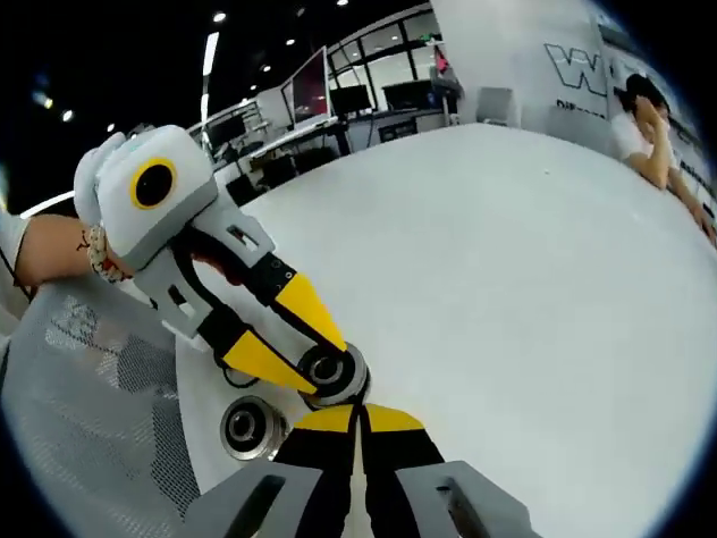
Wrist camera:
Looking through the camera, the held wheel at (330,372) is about 12.0 cm away.
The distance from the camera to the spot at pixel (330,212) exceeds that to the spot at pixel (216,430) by 20.9 cm.
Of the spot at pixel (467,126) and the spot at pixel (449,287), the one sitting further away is the spot at pixel (467,126).
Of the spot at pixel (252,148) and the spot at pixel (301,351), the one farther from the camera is the spot at pixel (252,148).
